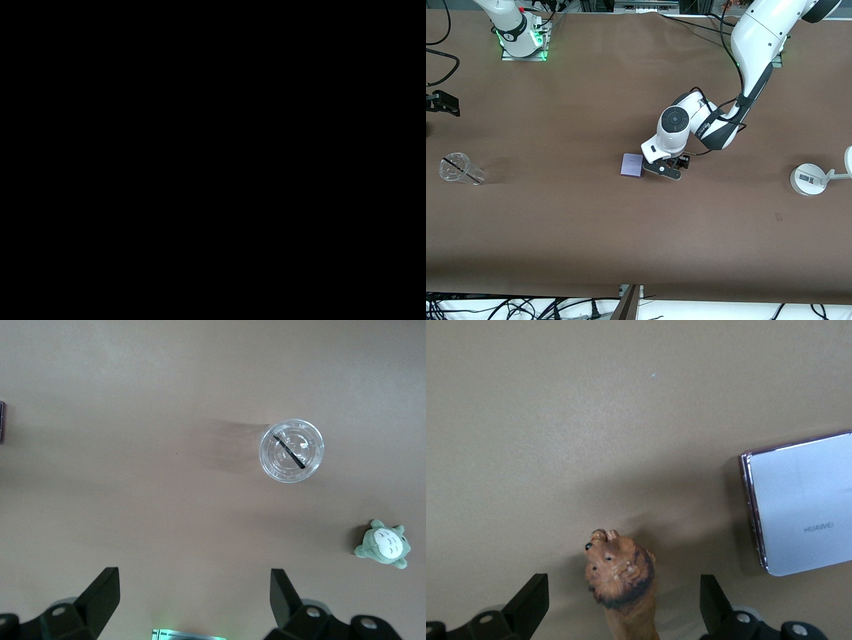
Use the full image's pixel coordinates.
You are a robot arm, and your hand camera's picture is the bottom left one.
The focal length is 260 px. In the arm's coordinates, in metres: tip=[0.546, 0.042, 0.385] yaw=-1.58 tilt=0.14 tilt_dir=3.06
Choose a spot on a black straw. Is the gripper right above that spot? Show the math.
Black straw: at (299, 463)
Going straight down, the gripper lands at: (209, 462)
Gap right in the image ≈ 0.132 m
Gap up in the image ≈ 0.031 m
Image right, in the arm's axes = (cos(yaw), sin(yaw)) = (cos(-1.58), sin(-1.58)) = (-0.009, -1.000)
Image up, in the arm's axes = (-sin(yaw), cos(yaw)) = (1.000, -0.009)
Move = gap right × image right + gap up × image up = 0.132 × (-0.009, -1.000) + 0.031 × (1.000, -0.009) = (0.030, -0.132) m
New position = tip + move = (0.546, 0.042) + (0.030, -0.132) = (0.576, -0.090) m
Length of the move = √(0.030² + (-0.132)²) = 0.135 m
Lined up (within 0.02 m)? 0.135 ≥ 0.02, so no
